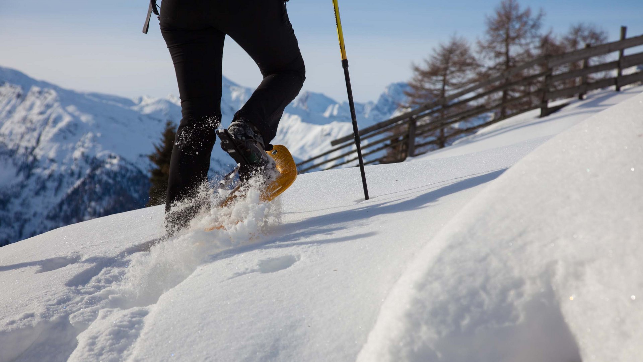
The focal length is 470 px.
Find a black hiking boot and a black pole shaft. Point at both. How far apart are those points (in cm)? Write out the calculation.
Black hiking boot: pixel (247, 150), depth ≈ 156.0 cm
Black pole shaft: pixel (354, 123), depth ≈ 207.2 cm
Offset across the image ≈ 42.2 cm
Depth offset = 207.2 - 156.0 = 51.2 cm
Straight-line distance = √(offset across the image² + depth offset²) = √(42.2² + 51.2²) = 66.3 cm
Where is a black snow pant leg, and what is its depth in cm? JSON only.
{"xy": [196, 117], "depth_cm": 162.4}
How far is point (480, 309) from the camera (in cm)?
82.6
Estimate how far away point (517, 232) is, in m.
0.881
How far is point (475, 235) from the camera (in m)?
0.907
